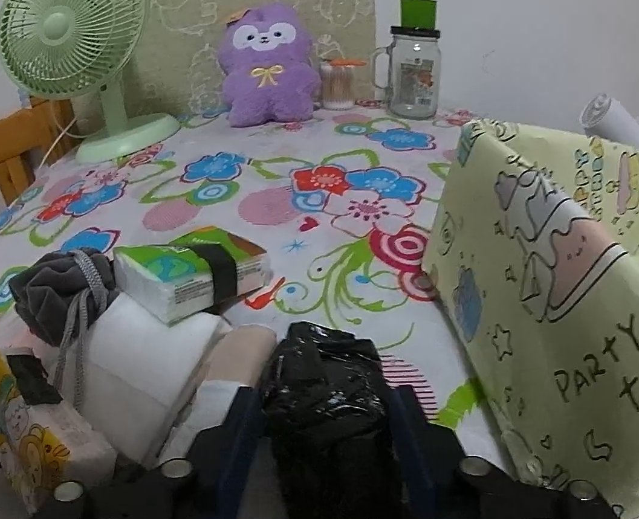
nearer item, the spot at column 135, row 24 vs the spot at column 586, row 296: the spot at column 586, row 296
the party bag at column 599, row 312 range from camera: 2.9 inches
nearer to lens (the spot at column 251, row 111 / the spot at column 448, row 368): the spot at column 448, row 368
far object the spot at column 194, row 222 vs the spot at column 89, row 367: the spot at column 194, row 222
